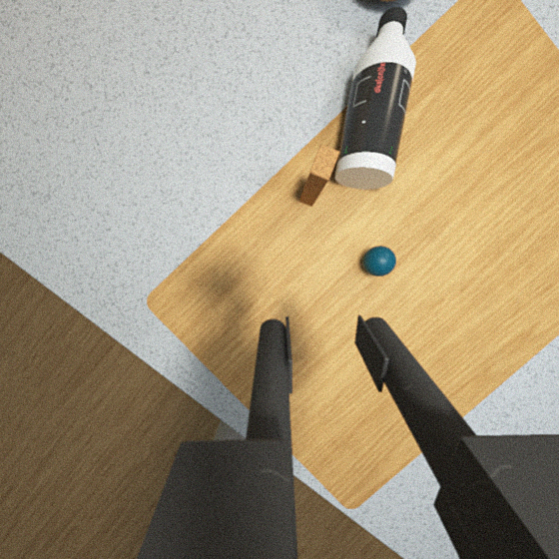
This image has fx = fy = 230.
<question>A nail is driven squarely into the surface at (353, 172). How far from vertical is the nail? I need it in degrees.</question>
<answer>89</answer>
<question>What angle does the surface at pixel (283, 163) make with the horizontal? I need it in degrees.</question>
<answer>6</answer>
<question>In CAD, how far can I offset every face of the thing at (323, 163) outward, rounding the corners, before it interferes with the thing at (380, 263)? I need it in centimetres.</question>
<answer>9.1</answer>
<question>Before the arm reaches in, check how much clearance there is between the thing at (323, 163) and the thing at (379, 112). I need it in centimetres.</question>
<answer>1.4</answer>
